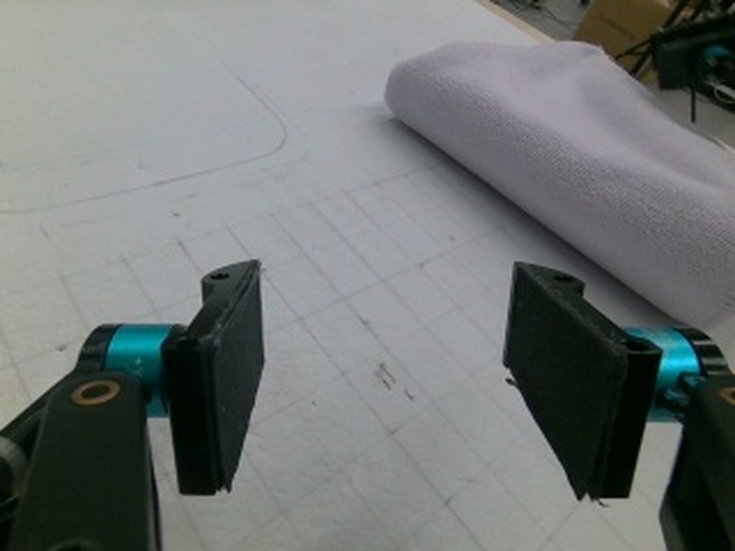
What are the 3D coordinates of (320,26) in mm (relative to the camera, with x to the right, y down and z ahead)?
(-33, -172, 342)

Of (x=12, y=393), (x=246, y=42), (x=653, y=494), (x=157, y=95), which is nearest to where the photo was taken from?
(x=12, y=393)

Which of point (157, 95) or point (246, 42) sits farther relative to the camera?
point (246, 42)

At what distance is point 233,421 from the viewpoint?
7.7 cm

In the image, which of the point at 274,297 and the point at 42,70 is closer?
the point at 274,297

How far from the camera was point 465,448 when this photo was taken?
6.03 inches

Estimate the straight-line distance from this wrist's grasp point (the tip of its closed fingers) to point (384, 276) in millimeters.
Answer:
80

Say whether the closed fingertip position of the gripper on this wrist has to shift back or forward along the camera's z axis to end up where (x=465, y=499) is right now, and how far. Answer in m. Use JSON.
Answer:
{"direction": "forward", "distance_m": 0.028}

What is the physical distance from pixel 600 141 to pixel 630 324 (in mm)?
86

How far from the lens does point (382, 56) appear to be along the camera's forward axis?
0.34 meters

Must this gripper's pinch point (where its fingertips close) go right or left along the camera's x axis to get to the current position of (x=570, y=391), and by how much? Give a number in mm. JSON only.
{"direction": "right", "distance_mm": 30}

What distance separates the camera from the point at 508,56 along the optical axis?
27.9cm

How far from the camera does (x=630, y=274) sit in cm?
21.8

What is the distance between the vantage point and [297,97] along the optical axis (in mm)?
266

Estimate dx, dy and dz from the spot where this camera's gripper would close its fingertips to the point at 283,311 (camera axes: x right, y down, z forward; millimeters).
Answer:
(-31, 5, 53)

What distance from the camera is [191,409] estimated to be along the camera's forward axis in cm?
6.9

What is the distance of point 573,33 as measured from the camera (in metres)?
2.80

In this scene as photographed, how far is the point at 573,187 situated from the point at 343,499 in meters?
0.16

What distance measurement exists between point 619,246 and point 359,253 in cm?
11.0

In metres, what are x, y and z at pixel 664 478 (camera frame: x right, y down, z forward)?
(0.098, 0.067, 0.169)

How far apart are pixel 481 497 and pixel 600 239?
129mm

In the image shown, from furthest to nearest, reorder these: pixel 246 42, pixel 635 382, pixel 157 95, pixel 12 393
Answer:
pixel 246 42
pixel 157 95
pixel 12 393
pixel 635 382

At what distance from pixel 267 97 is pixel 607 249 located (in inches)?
7.06

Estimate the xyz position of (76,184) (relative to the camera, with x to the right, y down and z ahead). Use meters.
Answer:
(-0.107, -0.033, 0.176)

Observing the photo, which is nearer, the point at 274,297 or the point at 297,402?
the point at 297,402

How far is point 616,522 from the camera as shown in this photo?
153mm

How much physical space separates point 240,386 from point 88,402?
0.081 ft
